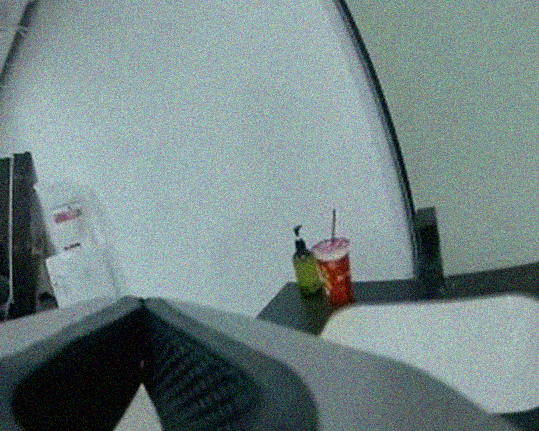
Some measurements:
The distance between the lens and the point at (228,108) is 37 inches.
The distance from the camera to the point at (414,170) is 35 inches.
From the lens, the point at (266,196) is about 39 inches away.
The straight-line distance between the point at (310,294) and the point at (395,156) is 17 inches.
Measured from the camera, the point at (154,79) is 41 inches away.
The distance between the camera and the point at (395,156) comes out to 35 inches.
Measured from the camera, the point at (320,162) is 34 inches away.
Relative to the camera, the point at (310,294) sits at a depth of 33 inches.
